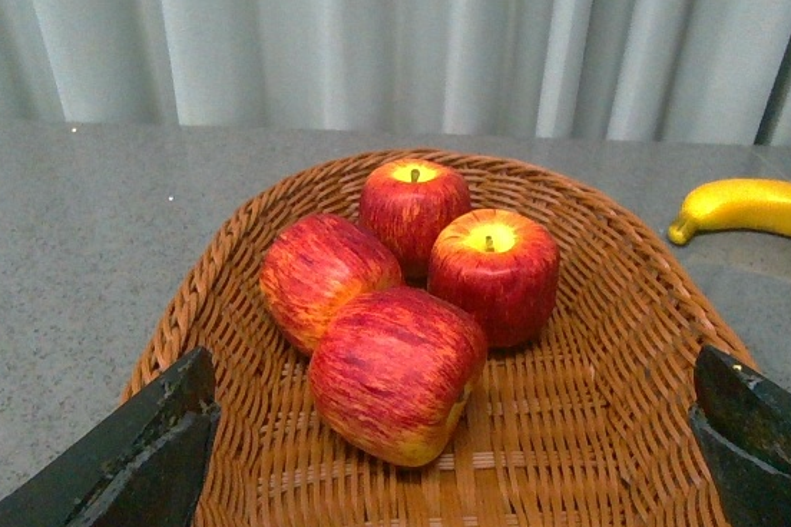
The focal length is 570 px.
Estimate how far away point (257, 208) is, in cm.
32.9
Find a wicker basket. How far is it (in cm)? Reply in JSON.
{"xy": [571, 469], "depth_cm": 24.4}
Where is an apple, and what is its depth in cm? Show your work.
Position in the image: (396, 368)
Endpoints: (357, 445), (431, 297)
Size in the image = sqrt((431 - 357)**2 + (445 - 297)**2) = 165 px
Actual size ~ 6.6 cm
Depth = focal length * actual size / size in the image = 570 * 6.6 / 165 = 22.8 cm
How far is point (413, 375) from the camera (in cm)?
21.4
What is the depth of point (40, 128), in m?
0.624
